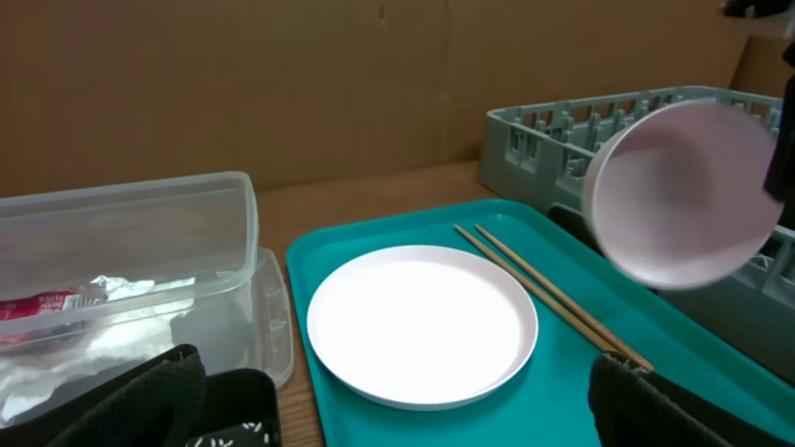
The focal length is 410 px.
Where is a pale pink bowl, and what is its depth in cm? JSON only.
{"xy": [683, 212], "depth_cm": 29.9}
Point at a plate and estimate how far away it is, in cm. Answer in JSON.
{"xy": [424, 318], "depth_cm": 34.9}
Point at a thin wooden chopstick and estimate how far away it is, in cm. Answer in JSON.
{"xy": [578, 311], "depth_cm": 35.4}
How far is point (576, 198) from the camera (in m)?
0.448
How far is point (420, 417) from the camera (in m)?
0.271
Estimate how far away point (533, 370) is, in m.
0.304
